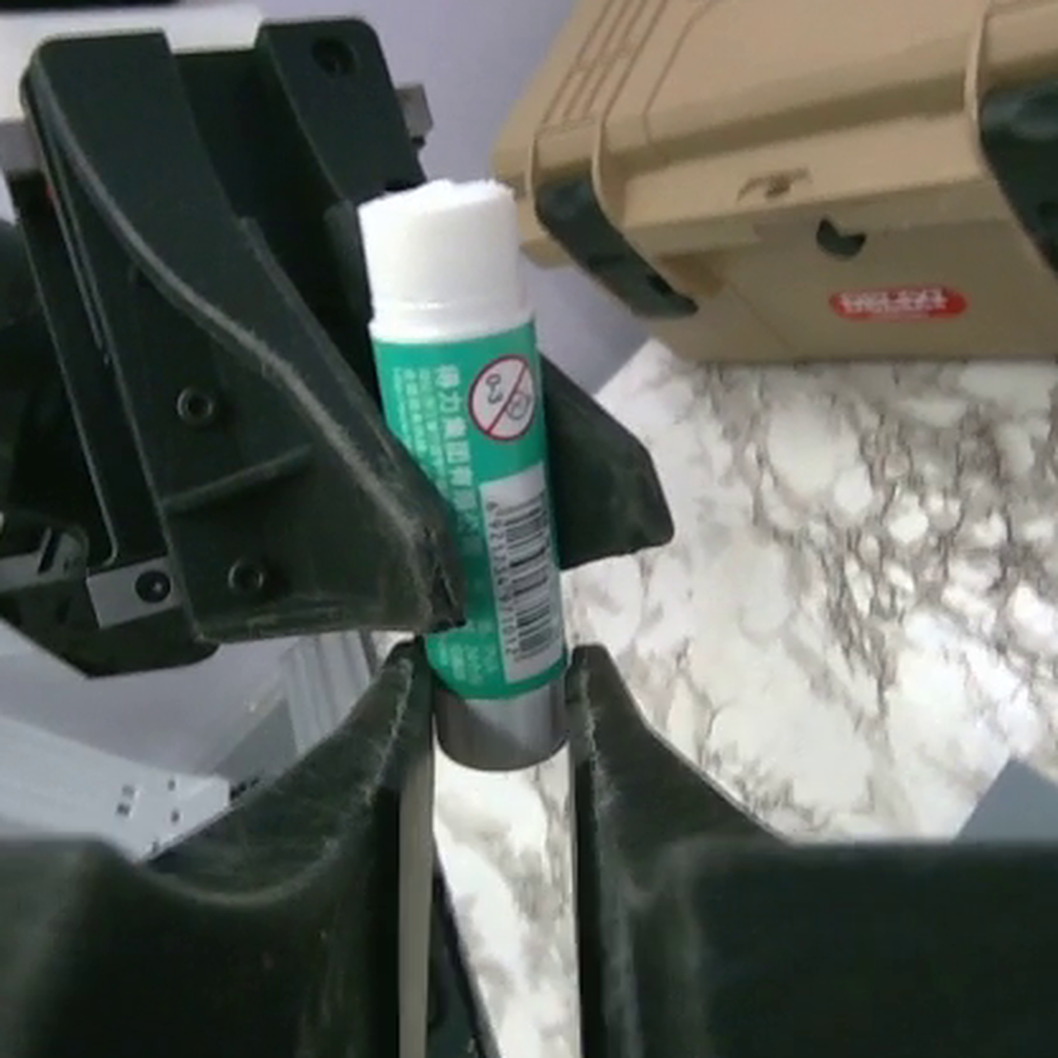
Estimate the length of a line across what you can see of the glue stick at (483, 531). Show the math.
Physical size ≈ 7.2 cm
Opposite edges: (429, 185), (521, 765)
Size in the image = sqrt((521 - 429)^2 + (765 - 185)^2) = 587 px
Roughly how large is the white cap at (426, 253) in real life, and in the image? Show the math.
Physical size ≈ 1.7 cm
Opposite edges: (364, 253), (517, 253)
Size in the image = 517 - 364 = 153 px
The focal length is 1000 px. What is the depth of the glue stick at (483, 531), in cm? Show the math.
Distance from the camera = focal length * physical size / size in the image = 1000 * 7.2 / 587 = 12.3 cm
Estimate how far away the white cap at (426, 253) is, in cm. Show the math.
Distance from the camera = focal length * physical size / size in the image = 1000 * 1.7 / 153 = 11.1 cm
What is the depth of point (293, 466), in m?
0.152
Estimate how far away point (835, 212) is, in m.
0.437
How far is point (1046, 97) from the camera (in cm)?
34.2
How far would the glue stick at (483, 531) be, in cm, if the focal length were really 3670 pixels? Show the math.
Distance from the camera = focal length * physical size / size in the image = 3670 * 7.2 / 587 = 45.0 cm
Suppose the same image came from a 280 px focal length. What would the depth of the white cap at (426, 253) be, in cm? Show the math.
Distance from the camera = focal length * physical size / size in the image = 280 * 1.7 / 153 = 3.1 cm
